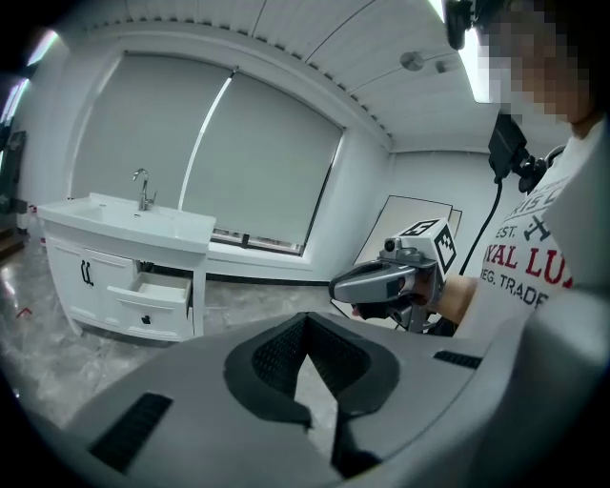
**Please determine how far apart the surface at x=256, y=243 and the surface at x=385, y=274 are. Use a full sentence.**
A straight line from the surface at x=256, y=243 to the surface at x=385, y=274 would be 80.3 in long.

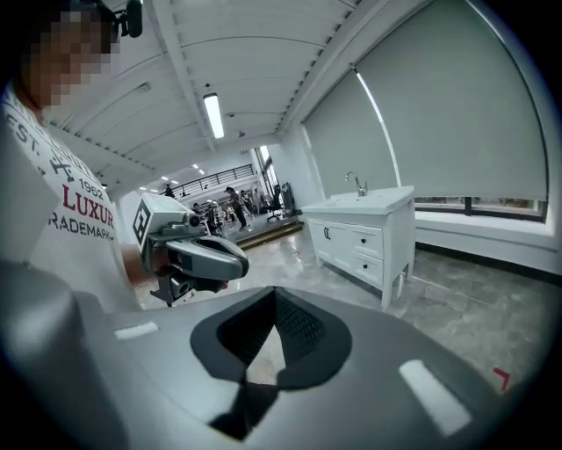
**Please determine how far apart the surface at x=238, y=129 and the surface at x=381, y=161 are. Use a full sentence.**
A straight line from the surface at x=238, y=129 to the surface at x=381, y=161 would be 128.1 in long.

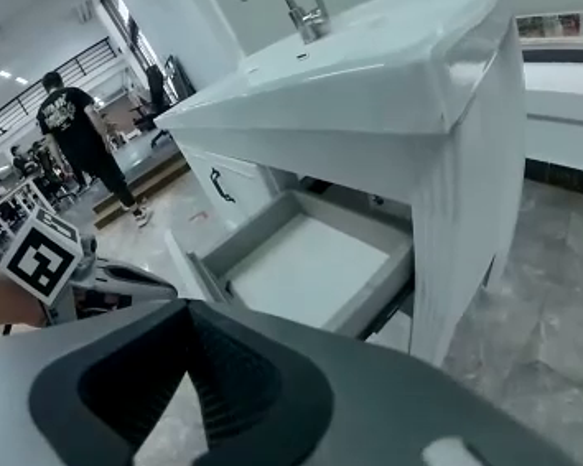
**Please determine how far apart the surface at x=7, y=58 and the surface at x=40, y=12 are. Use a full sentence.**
A straight line from the surface at x=7, y=58 to the surface at x=40, y=12 would be 30.7 in long.

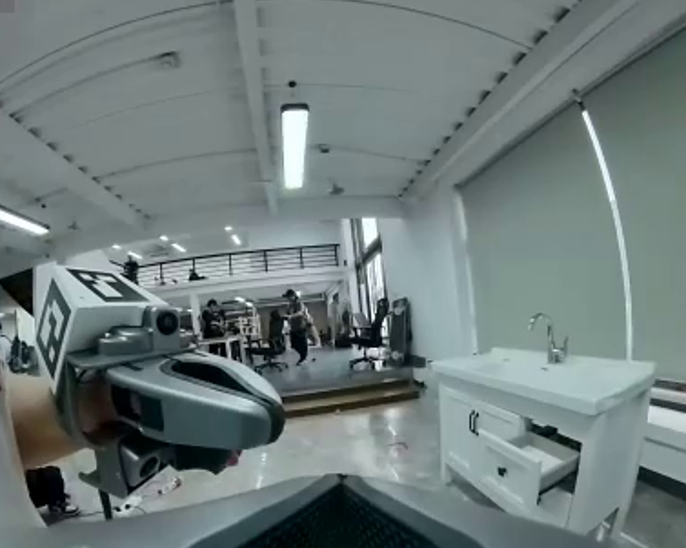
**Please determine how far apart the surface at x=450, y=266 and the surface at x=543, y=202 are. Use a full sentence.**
A straight line from the surface at x=450, y=266 to the surface at x=543, y=202 would be 54.0 in long.

